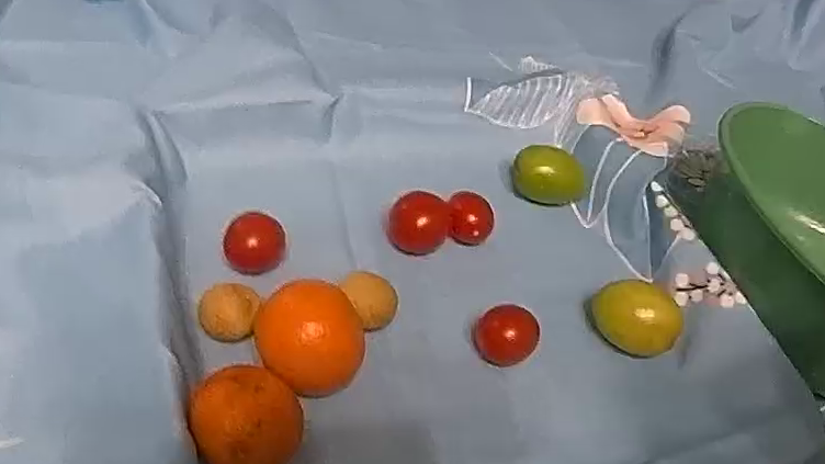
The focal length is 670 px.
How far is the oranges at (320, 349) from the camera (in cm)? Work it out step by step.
True size ≈ 4.6 cm
Opposite edges: (275, 292), (348, 385)
Size in pixels = √((348 - 275)² + (385 - 292)²) = 118 px
Distance from the camera = focal length × true size / size in pixels = 670 × 4.6 / 118 = 26.1 cm
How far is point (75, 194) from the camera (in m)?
0.298
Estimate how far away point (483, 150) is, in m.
0.392
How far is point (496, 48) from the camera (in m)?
0.489
